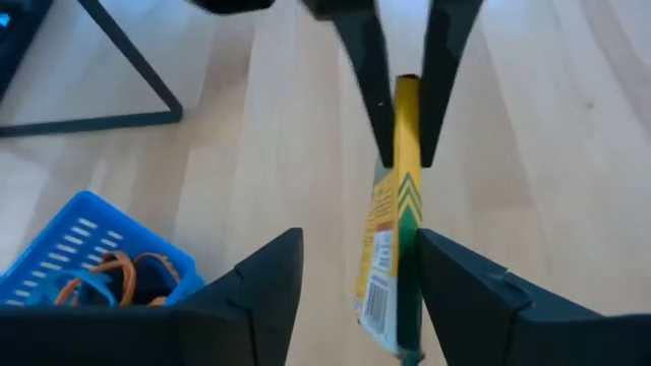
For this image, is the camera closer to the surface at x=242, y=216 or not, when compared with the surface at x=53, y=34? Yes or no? yes
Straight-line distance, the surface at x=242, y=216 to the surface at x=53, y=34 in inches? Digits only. 14.9
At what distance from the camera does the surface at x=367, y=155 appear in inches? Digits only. 10.9
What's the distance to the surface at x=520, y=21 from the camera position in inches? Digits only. 12.6
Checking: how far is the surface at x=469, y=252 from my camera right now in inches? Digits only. 3.3
